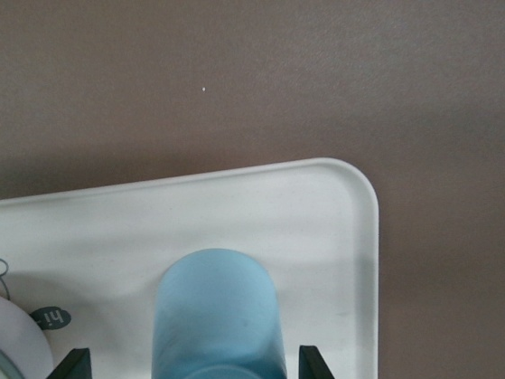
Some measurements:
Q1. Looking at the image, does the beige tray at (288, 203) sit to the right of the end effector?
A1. yes

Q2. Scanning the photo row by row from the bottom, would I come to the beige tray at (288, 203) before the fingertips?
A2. No.

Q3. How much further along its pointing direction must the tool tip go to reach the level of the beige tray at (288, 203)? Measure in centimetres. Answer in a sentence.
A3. The along-axis distance from the fingertips to the beige tray at (288, 203) works out to 4 cm.

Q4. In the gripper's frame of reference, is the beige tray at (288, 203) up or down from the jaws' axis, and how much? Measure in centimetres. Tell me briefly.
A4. Shift 7 cm up.

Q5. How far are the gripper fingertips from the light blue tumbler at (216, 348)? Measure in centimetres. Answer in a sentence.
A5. The gap from the gripper tips to the light blue tumbler at (216, 348) is around 4 cm.

